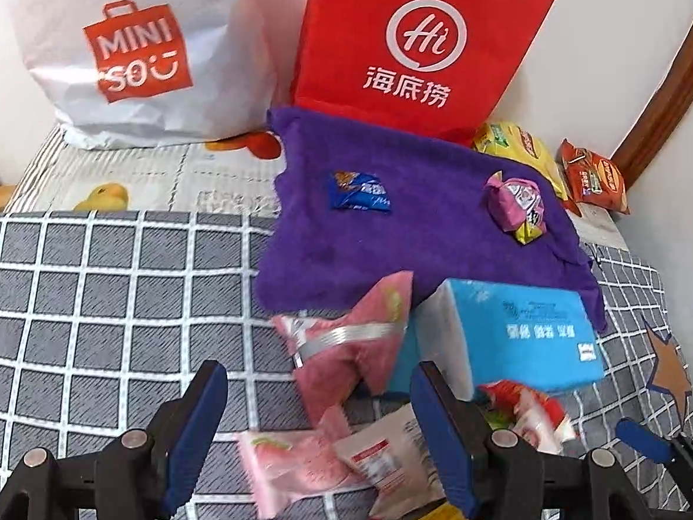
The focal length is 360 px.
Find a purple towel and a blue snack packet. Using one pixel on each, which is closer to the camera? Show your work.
Purple towel: pixel (323, 258), depth ≈ 25.5 cm
Blue snack packet: pixel (349, 189), depth ≈ 32.9 cm
Compare the depths: 25.5 < 32.9
Answer: purple towel
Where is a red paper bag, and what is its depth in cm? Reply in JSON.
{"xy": [420, 24], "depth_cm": 28.1}
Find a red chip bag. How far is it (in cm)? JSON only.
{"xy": [594, 178], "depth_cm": 49.0}
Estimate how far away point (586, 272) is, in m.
0.33
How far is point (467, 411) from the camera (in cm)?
8.4
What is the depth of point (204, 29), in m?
0.24
